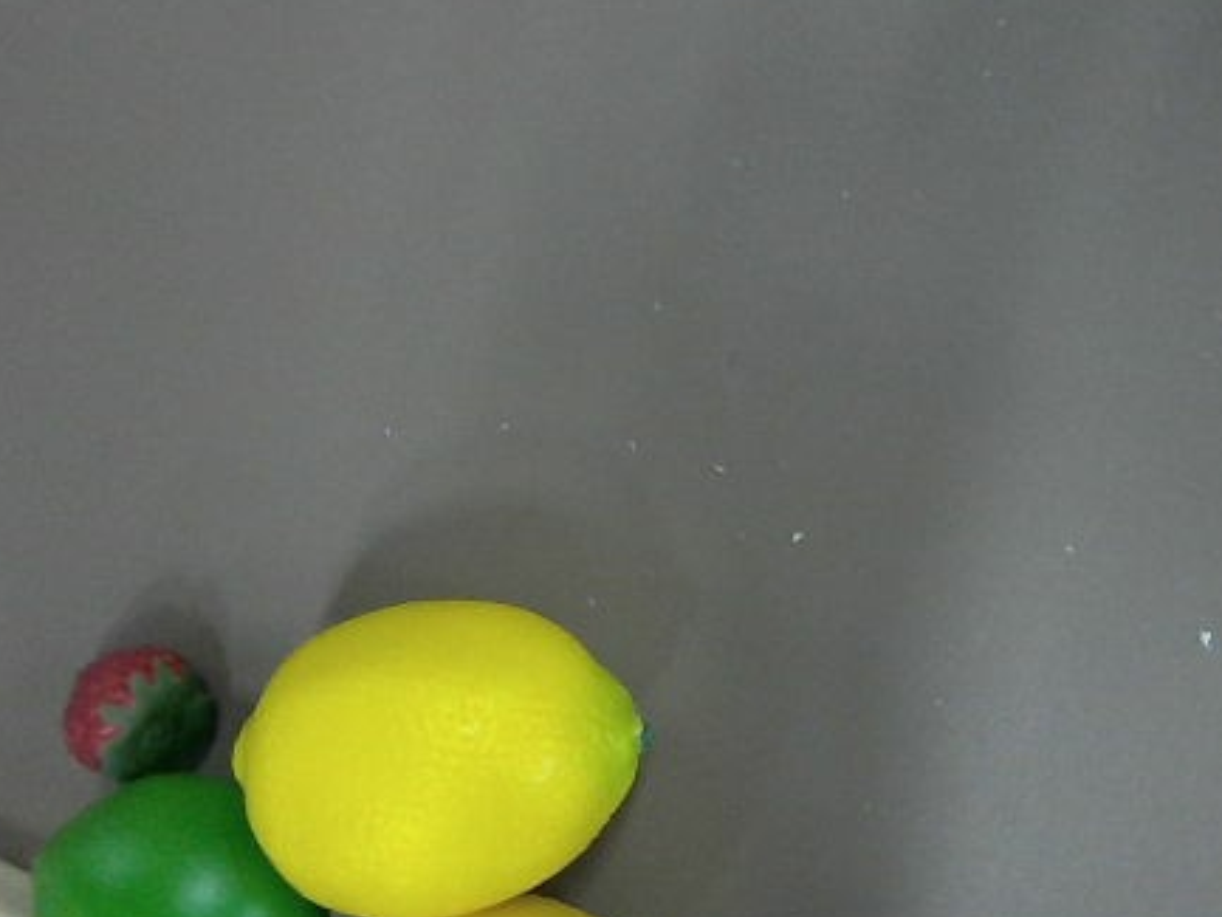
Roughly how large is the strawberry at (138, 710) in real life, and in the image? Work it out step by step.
Real size: about 3.0 cm
Edges: (127, 648), (149, 771)
Size in the image = sqrt((149 - 127)^2 + (771 - 648)^2) = 125 px
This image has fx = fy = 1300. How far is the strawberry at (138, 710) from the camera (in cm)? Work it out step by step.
Depth = focal length * real size / size in the image = 1300 * 3.0 / 125 = 31.2 cm
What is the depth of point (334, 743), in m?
0.272
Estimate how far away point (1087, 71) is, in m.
0.305
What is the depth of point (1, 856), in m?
0.348
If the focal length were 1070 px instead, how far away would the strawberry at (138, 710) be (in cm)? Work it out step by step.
Depth = focal length * real size / size in the image = 1070 * 3.0 / 125 = 25.7 cm
